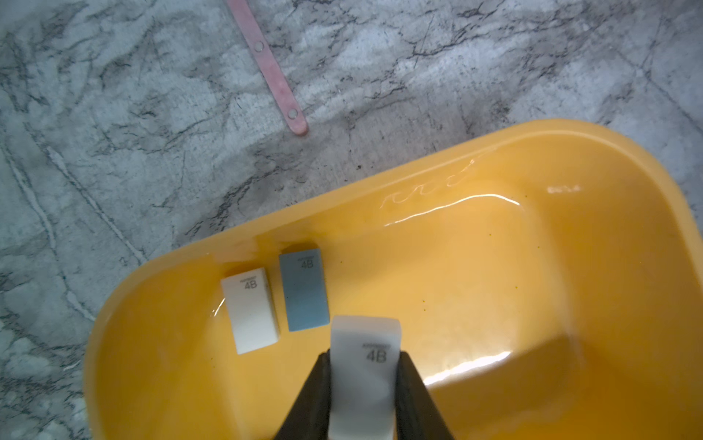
> 6 centimeters: is the white eraser at (361, 380) farther than that from the camera?
yes
> Distance of the pink handle at (273, 72) from the lens? (in centimetres) Just the number.
15.0
> Using depth, how far is the pink handle at (273, 72) from the white eraser at (361, 380)? (in centimetres) Just the number.
16.0
> What is the depth value of the surface at (216, 137)? (in centimetres) Just the number.
16.0
> What distance separates the surface at (603, 62) from the camera? (in centimetres) Just the number.
14.5
> The surface at (354, 227) — depth? (in centimetres) Just the number.
15.0
> What's the distance from my viewpoint to the surface at (346, 25)? (in centimetres) Just the number.
15.4
> the depth at the blue eraser at (304, 292)? (in centimetres) Just the number.
14.6
